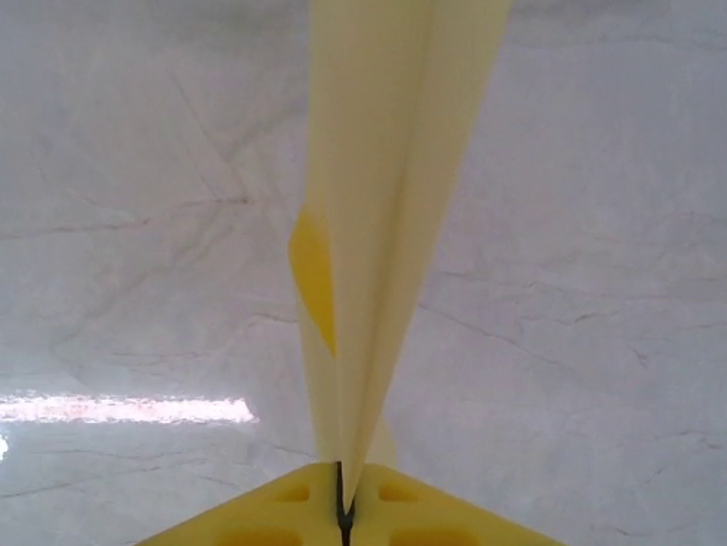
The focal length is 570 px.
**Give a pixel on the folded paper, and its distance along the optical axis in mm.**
(394, 147), 229 mm

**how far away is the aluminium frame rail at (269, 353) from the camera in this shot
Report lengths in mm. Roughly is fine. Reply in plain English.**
No aluminium frame rail in view, so I can't say.

